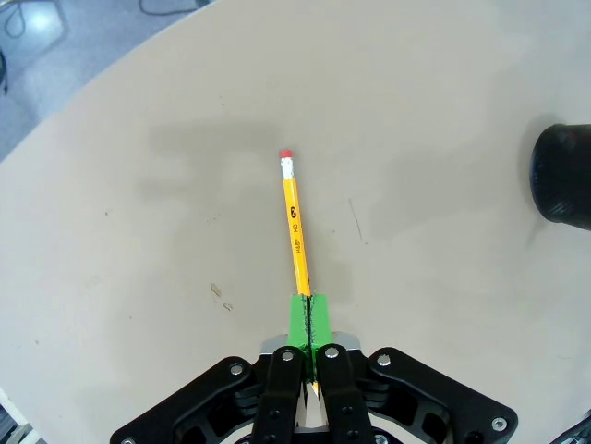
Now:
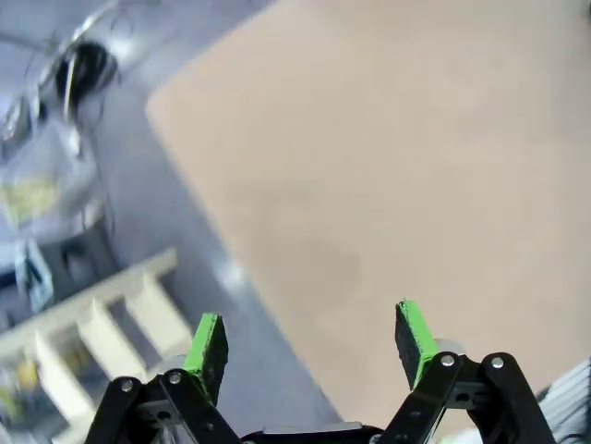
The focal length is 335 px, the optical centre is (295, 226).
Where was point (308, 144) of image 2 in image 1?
[55, 361]
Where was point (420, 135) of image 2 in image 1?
[167, 376]
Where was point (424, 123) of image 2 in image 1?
[171, 364]
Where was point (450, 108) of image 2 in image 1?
[205, 350]
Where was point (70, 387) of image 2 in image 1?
out of view
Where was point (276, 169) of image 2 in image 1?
[37, 375]
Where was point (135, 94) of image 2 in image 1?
[16, 113]
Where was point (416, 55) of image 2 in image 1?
[157, 273]
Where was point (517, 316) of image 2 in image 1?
out of view
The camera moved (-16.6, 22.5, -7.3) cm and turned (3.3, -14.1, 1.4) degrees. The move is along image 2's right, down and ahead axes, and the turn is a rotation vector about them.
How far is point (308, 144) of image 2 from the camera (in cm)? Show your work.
Match in image 1: (55, 361)
Lens distortion: too large to triangulate
Estimated depth ≈ 34.1 cm
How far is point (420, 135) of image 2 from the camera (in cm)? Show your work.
Match in image 1: (167, 376)
Lens distortion: too large to triangulate
Estimated depth ≈ 31.6 cm
